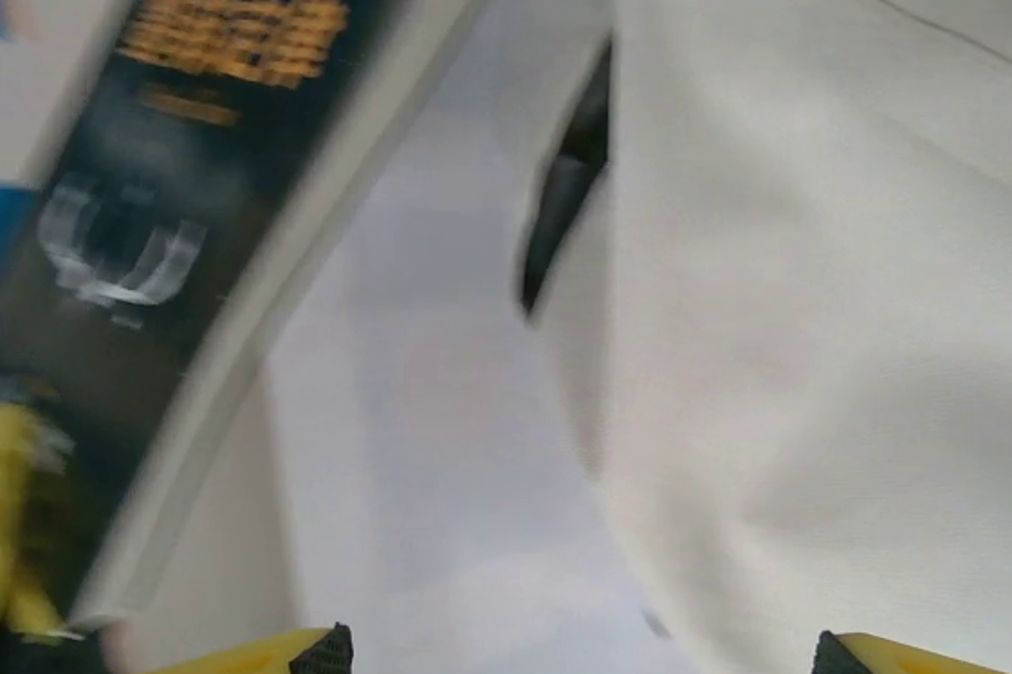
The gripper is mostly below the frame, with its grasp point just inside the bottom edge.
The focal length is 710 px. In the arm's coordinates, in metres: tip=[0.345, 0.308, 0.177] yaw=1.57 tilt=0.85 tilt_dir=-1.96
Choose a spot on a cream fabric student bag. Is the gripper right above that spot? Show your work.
Cream fabric student bag: at (879, 420)
Spot straight below the gripper: (918, 497)
Gap right in the picture ≈ -0.011 m
Gap up in the picture ≈ 0.017 m
Picture right, in the arm's axes = (cos(yaw), sin(yaw)) = (cos(1.57), sin(1.57)) = (0.001, 1.000)
Picture up, in the arm's axes = (-sin(yaw), cos(yaw)) = (-1.000, 0.001)
Move = gap right × picture right + gap up × picture up = -0.011 × (0.001, 1.000) + 0.017 × (-1.000, 0.001) = (-0.017, -0.011) m
Target = tip + move = (0.345, 0.308) + (-0.017, -0.011) = (0.328, 0.297) m
Length of the move = √((-0.017)² + (-0.011)²) = 0.02025 m
Lined up (within 0.02 m)? 0.02025 ≥ 0.02, so no
